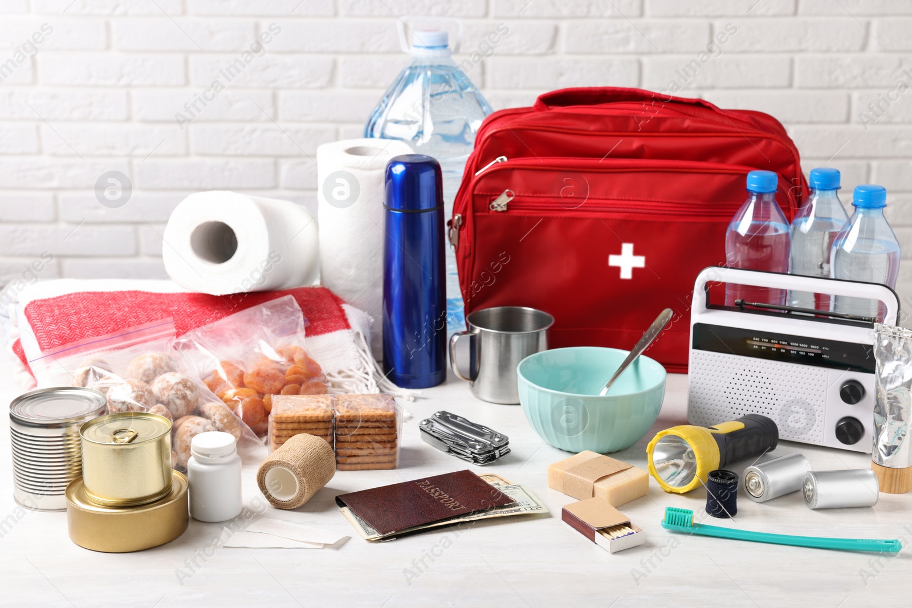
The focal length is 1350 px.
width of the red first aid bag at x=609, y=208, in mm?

approx. 358 millimeters

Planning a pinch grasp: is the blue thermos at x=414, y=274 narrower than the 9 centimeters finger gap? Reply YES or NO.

YES

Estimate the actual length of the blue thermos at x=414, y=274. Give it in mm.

approx. 232 millimeters

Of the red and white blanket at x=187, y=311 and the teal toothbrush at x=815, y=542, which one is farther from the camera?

the red and white blanket

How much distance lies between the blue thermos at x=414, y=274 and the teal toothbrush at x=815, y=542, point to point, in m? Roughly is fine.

approx. 0.47 meters

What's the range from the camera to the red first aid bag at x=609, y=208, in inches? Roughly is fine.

approx. 53 inches

